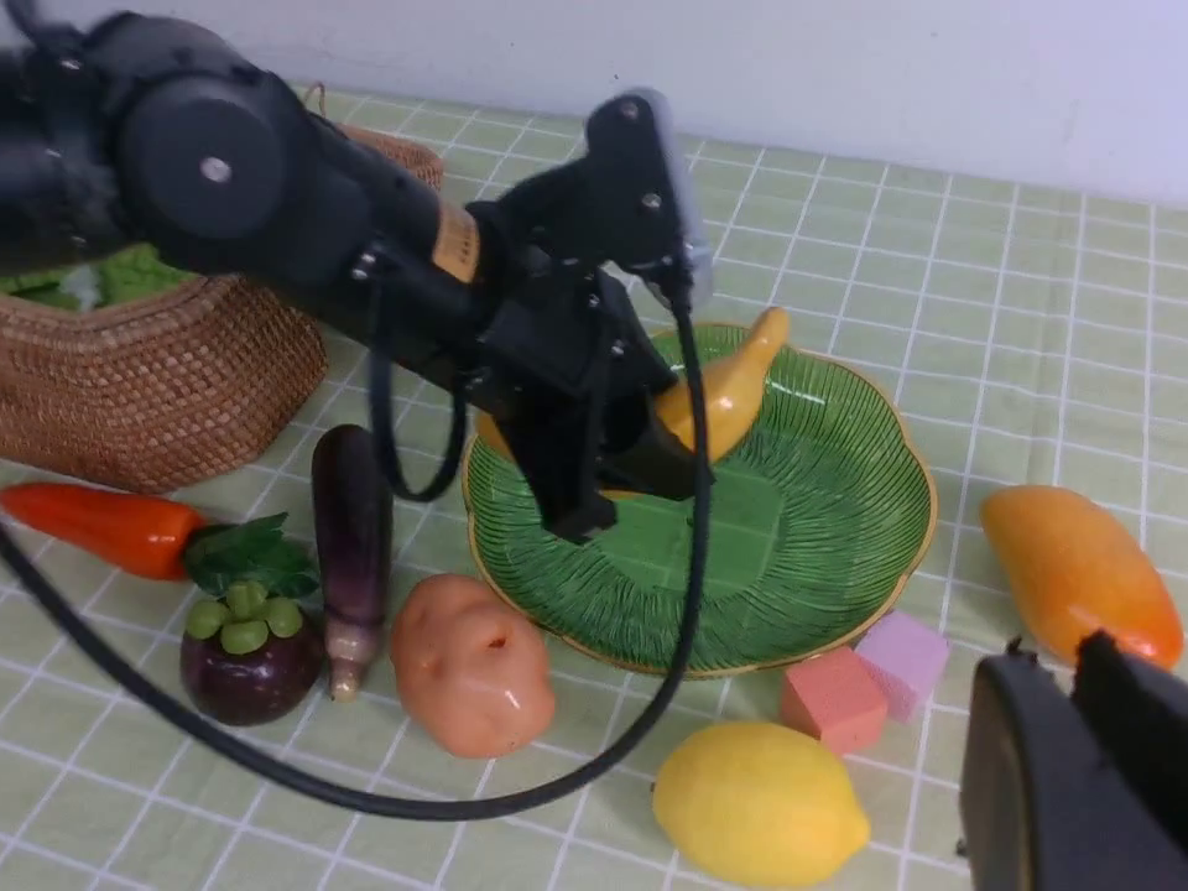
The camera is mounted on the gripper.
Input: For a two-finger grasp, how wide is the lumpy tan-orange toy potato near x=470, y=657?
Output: ~2.8 inches
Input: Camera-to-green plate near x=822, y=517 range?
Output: ~24.5 inches
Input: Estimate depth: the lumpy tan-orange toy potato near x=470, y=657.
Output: ~19.6 inches
